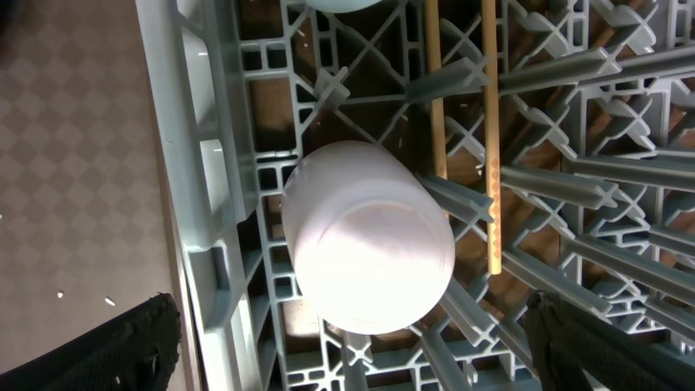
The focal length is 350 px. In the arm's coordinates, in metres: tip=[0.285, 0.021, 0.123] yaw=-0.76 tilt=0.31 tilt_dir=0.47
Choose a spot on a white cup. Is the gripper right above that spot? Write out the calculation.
White cup: pixel (367, 229)
Going straight down, the gripper lands at: (336, 287)
Offset right in the image: about 0.010 m
Offset up in the image: about 0.020 m
Image right, in the arm's axes = (cos(yaw), sin(yaw)) = (cos(-0.76), sin(-0.76)) = (0.725, -0.689)
Image up, in the arm's axes = (-sin(yaw), cos(yaw)) = (0.689, 0.725)
Move = offset right * image right + offset up * image up = 0.010 * (0.725, -0.689) + 0.020 * (0.689, 0.725) = (0.021, 0.008) m
Target = tip + move = (0.285, 0.021) + (0.021, 0.008) = (0.306, 0.029) m
Length of the move = sqrt(0.021^2 + 0.008^2) = 0.022 m
Lined up (within 0.02 m)? 0.022 >= 0.02, so no
